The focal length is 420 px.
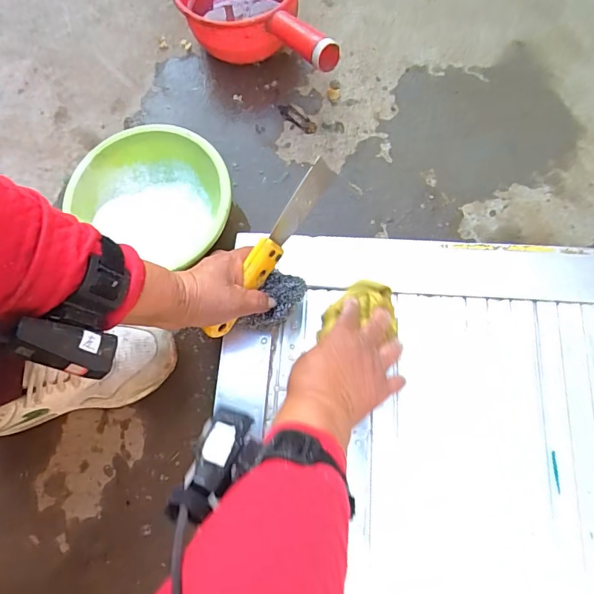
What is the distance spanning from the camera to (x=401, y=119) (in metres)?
0.59

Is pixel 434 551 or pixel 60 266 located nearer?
pixel 60 266

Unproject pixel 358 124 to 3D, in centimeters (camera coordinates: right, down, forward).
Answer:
(8.7, -24.0, 58.8)

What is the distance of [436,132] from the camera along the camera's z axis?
57.5 centimetres

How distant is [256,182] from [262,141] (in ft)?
0.21

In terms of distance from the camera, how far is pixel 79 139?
0.60 metres

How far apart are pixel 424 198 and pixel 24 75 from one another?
2.050 ft

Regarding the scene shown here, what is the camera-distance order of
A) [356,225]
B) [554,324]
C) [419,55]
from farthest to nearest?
[419,55], [356,225], [554,324]

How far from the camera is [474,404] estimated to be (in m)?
0.45

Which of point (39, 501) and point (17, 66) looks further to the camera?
point (17, 66)

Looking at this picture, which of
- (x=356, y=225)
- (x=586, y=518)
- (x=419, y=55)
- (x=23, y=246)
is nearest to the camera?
(x=23, y=246)

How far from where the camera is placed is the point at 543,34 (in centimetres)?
62.7

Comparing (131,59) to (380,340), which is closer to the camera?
(380,340)

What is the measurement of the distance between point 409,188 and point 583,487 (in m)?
0.39

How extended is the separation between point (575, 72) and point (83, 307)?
2.322ft

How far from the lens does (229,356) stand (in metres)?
0.49

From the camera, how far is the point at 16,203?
0.27 meters

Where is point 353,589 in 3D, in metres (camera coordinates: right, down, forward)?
(0.055, 0.286, 0.419)

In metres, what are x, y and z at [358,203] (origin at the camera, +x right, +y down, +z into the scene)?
(0.081, -0.122, 0.554)

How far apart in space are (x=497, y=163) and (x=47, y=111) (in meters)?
0.65

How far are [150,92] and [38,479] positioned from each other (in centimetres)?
53.2

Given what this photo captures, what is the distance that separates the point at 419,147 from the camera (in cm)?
57.0

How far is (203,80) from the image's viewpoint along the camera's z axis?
631mm
